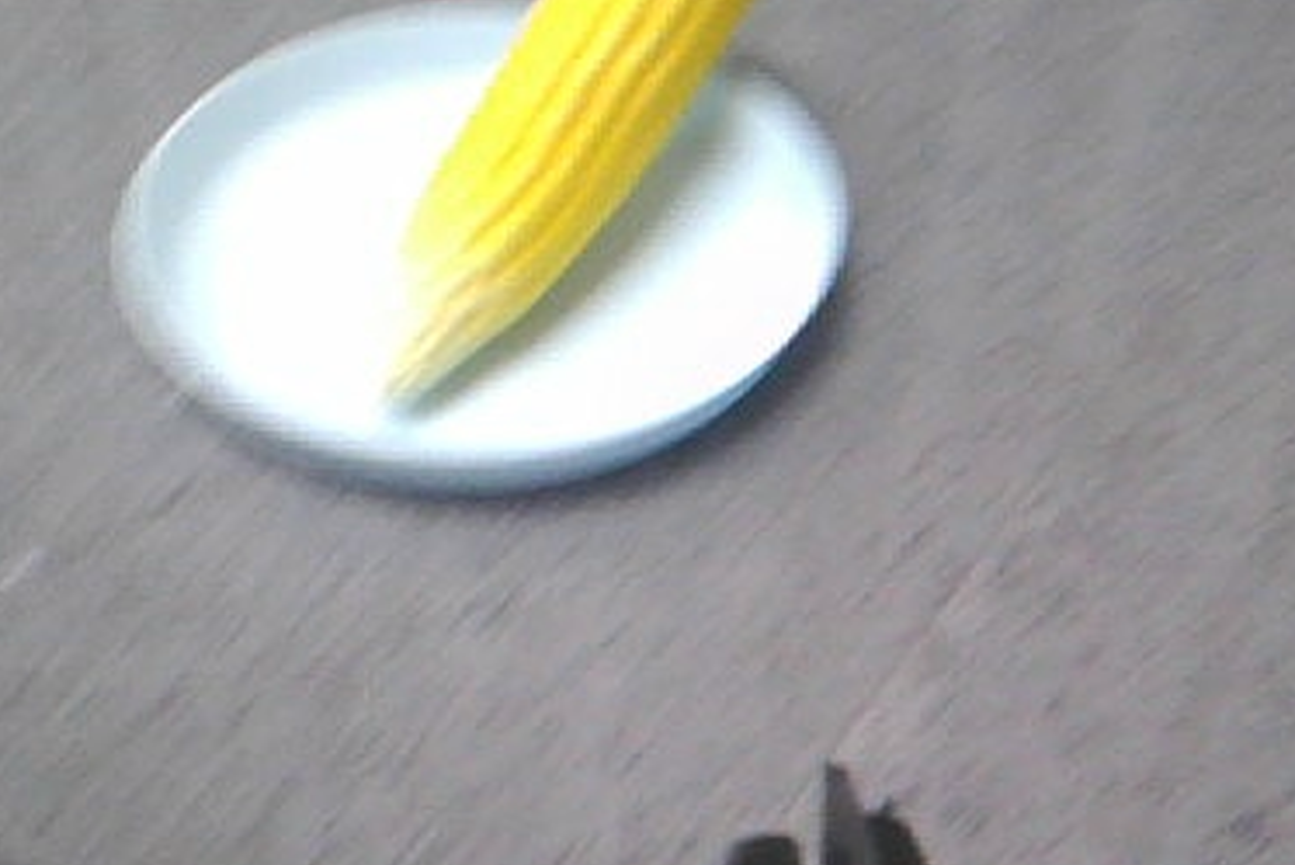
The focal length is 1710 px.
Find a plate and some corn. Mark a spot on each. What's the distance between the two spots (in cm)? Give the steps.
Plate: pixel (265, 210), depth ~ 47.6 cm
Corn: pixel (626, 29), depth ~ 45.6 cm
Offset across the image ~ 11.1 cm
Depth offset = 47.6 - 45.6 = 2.0 cm
Distance = sqrt(offset across the image**2 + depth offset**2) = sqrt(11.1**2 + 2.0**2) = 11.3 cm
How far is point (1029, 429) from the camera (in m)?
0.447
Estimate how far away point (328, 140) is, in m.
0.497
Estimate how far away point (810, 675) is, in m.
0.385
